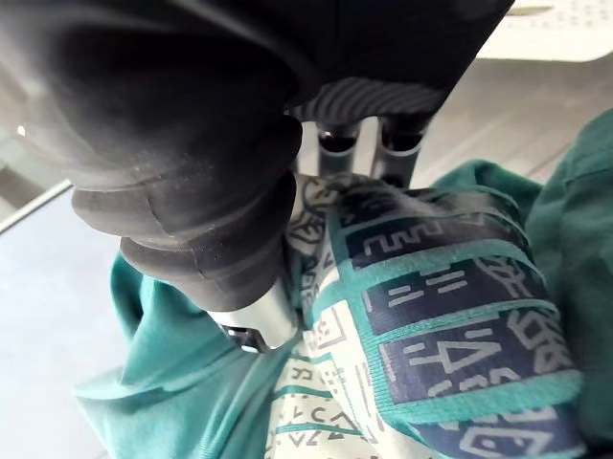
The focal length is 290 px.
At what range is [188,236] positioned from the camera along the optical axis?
0.204ft

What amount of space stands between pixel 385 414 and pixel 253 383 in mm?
55

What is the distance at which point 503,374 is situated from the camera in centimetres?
6.4

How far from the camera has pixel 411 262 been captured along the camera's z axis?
0.244ft

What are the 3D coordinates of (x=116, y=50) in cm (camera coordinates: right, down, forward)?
(-2.3, -2.4, 3.5)

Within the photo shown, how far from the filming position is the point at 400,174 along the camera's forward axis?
0.448ft

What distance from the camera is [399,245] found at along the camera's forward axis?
0.254 ft

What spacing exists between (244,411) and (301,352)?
0.030 meters

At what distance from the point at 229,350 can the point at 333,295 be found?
0.058 metres

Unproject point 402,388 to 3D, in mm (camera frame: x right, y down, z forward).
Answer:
(25, 35, 69)

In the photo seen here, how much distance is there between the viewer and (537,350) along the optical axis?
0.065 meters

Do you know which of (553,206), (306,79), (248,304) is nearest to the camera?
(306,79)

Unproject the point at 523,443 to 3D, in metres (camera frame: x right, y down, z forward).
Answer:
(0.048, 0.043, 0.060)

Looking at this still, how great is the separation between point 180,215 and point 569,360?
0.093 m

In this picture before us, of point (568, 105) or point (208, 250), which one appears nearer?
point (208, 250)

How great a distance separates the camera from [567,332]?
83 millimetres

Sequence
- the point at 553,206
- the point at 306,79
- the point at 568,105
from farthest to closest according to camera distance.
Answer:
the point at 568,105
the point at 553,206
the point at 306,79

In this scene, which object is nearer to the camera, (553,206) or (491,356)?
(491,356)

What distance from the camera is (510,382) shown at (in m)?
0.063

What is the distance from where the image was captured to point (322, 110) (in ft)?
0.227

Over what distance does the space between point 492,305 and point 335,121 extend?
6.0cm

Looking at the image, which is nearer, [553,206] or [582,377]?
[582,377]
